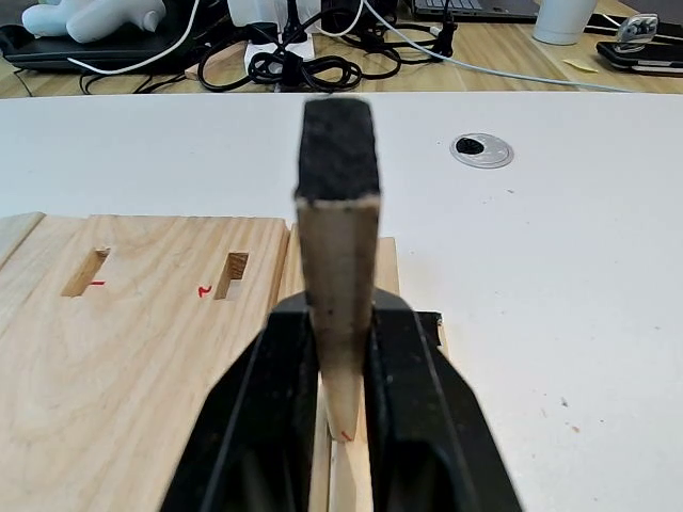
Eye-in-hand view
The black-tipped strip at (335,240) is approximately 14 millimetres in width.
